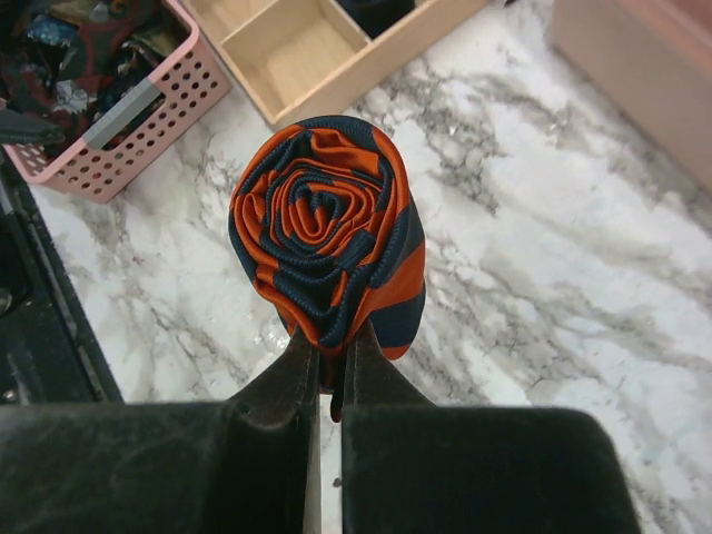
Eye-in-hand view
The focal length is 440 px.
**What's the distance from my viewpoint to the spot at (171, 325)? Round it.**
The depth of the spot at (171, 325) is 16 inches.

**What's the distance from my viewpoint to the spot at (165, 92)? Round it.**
The depth of the spot at (165, 92) is 16 inches.

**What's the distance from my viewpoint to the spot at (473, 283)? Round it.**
The depth of the spot at (473, 283) is 14 inches.

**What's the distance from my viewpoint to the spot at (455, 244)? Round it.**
The depth of the spot at (455, 244) is 15 inches.

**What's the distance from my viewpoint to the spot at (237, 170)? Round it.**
The depth of the spot at (237, 170) is 17 inches.

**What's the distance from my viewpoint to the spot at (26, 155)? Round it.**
The depth of the spot at (26, 155) is 16 inches.

